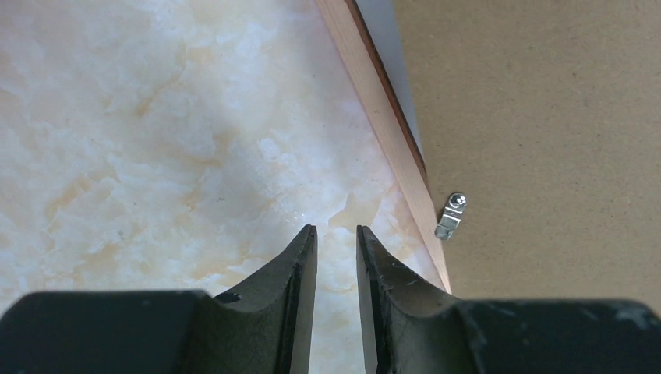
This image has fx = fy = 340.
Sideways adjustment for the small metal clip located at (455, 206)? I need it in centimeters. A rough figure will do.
5 centimeters to the right
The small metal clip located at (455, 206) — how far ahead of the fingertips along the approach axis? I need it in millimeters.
5 millimeters
